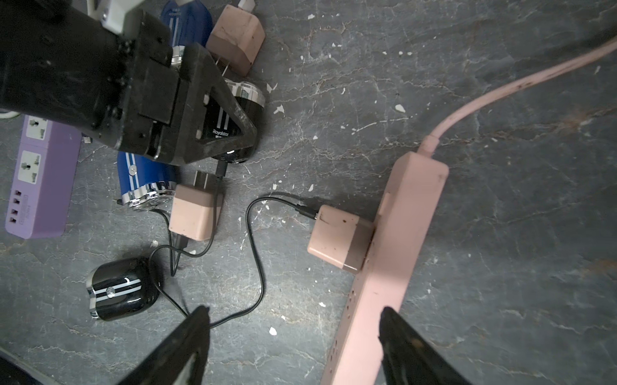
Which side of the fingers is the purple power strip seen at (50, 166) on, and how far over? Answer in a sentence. The sideways correction needed to align the end effector with the purple power strip seen at (50, 166) is 29.2 centimeters left.
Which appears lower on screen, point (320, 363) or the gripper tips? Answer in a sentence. In the shot, point (320, 363) appears lower than the gripper tips.
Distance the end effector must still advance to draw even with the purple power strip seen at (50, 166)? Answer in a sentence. Looking down the gripper's axis, the fingertips are behind the purple power strip seen at (50, 166) by 17.4 centimeters.
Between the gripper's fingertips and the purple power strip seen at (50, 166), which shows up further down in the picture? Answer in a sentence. The gripper's fingertips are further down in the picture.
